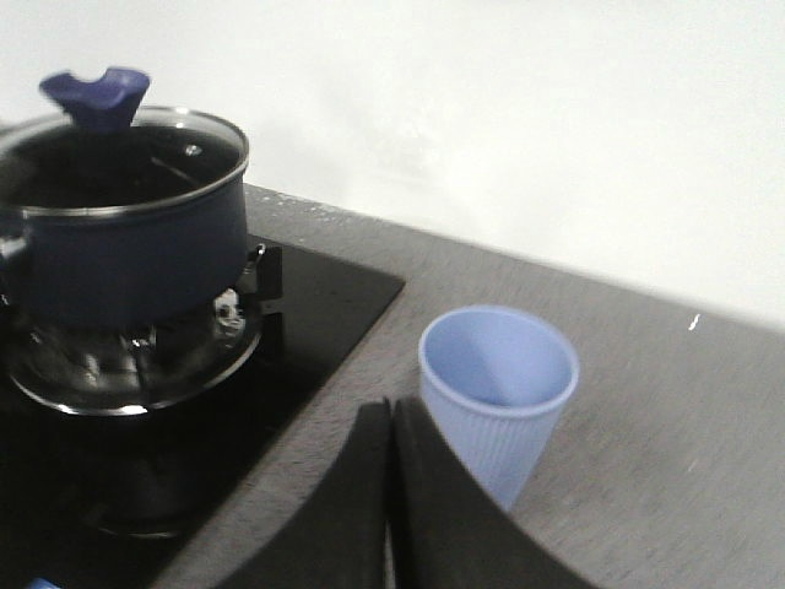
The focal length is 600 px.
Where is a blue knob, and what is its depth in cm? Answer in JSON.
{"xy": [95, 95], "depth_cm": 34.8}
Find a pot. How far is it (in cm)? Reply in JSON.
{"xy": [118, 244], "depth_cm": 32.7}
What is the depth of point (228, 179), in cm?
36.3
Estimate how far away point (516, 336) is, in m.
0.35
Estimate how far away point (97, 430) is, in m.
0.38
